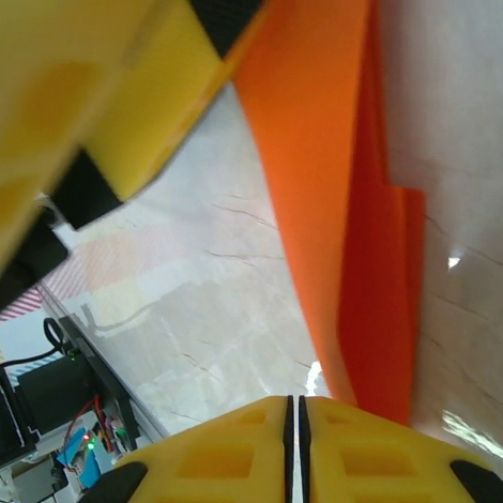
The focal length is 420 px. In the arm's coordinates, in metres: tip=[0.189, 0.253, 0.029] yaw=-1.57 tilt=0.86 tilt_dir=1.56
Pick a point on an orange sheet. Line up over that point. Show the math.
Orange sheet: at (309, 88)
Where the gripper would land: (346, 383)
Error right in the picture ~ -0.014 m
Error up in the picture ~ 0.066 m
Picture right, in the arm's axes = (cos(yaw), sin(yaw)) = (cos(-1.57), sin(-1.57)) = (0.001, -1.000)
Picture up, in the arm's axes = (-sin(yaw), cos(yaw)) = (1.000, 0.001)
Move = error right * picture right + error up * picture up = -0.014 * (0.001, -1.000) + 0.066 * (1.000, 0.001) = (0.066, 0.014) m
Goal = tip + move = (0.189, 0.253) + (0.066, 0.014) = (0.255, 0.267) m
Distance to move = sqrt(0.066**2 + 0.014**2) = 0.067 m
Lined up to begin with (within 0.02 m)? 0.067 >= 0.02, so no
